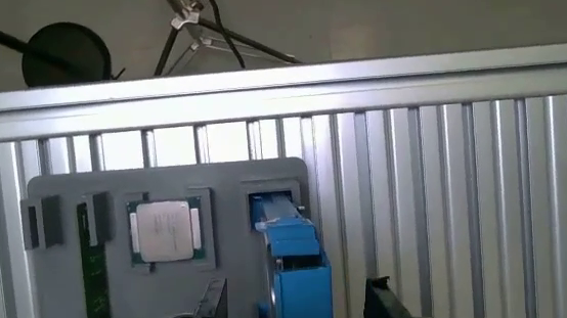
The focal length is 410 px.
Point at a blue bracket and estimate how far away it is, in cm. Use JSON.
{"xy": [301, 278], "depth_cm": 14.4}
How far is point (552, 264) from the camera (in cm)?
30.3
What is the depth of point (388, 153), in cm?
30.2
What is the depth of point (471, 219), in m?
0.305
